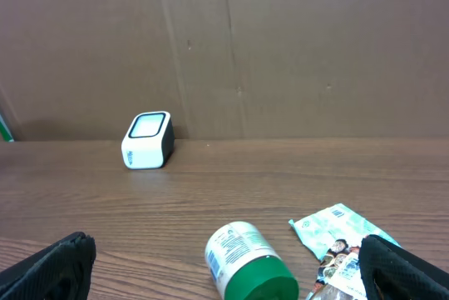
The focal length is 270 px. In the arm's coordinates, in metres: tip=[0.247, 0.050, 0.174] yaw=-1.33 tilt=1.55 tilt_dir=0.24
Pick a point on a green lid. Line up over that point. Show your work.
Green lid: pixel (263, 282)
Going straight down, the gripper lands: below the picture
Gap right in the picture ≈ 0.011 m
Gap up in the picture ≈ 0.080 m
Picture right, in the arm's axes = (cos(yaw), sin(yaw)) = (cos(-1.33), sin(-1.33)) = (0.238, -0.971)
Picture up, in the arm's axes = (-sin(yaw), cos(yaw)) = (0.971, 0.238)
Move = gap right · picture right + gap up · picture up = 0.011 · (0.238, -0.971) + 0.080 · (0.971, 0.238) = (0.080, 0.008) m
New position = tip + move = (0.247, 0.050) + (0.080, 0.008) = (0.327, 0.058) m
Length of the move = √(0.080² + 0.008²) = 0.080 m
Lined up already (within 0.02 m)? 0.080 ≥ 0.02, so no
